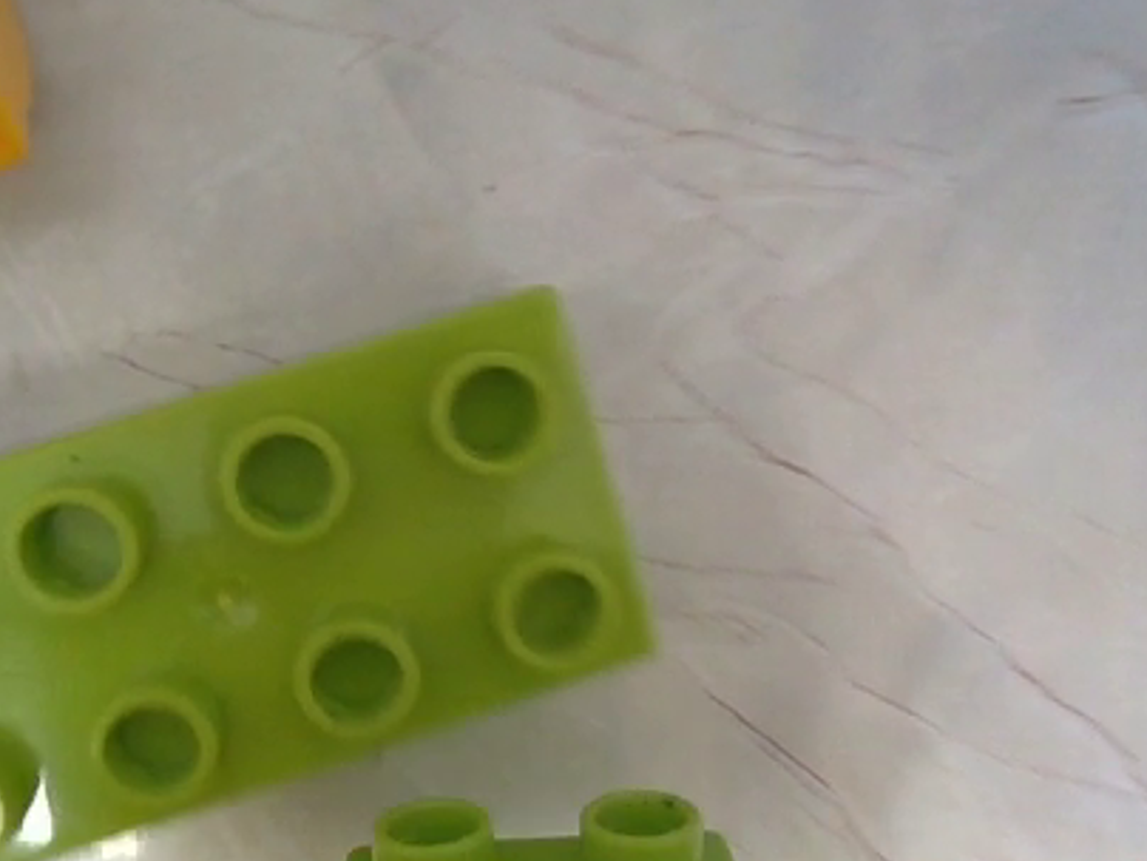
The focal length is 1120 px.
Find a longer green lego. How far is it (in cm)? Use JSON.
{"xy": [163, 612], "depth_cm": 8.5}
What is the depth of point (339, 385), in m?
0.08
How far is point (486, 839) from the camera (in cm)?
8.6
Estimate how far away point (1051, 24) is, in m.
0.11
